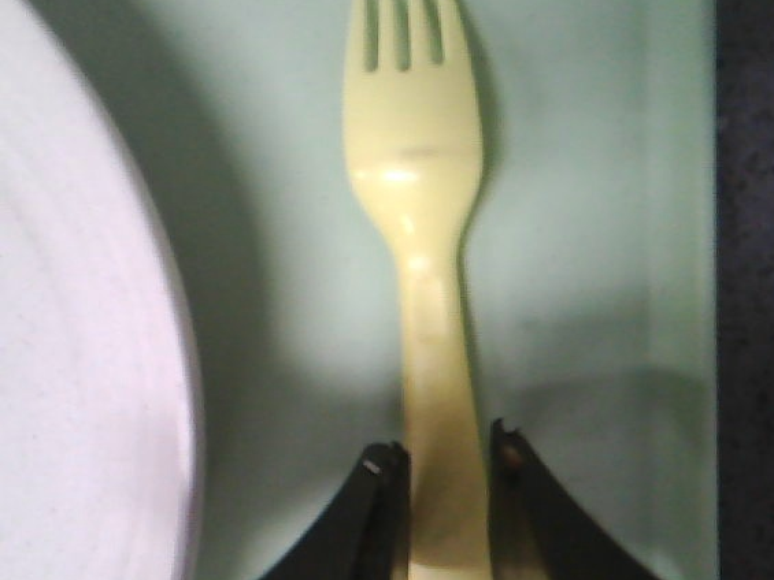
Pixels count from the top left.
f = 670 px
Is the plate seen at (99, 394) leftward or rightward of the gripper? -> Left.
Measure the gap from the fingertips to the fork seen at (413, 123). Roughly is fine. -> 7 cm.
Checking: how far is the plate seen at (99, 394) from my camera right now? Roughly is fine. -> 14 cm.
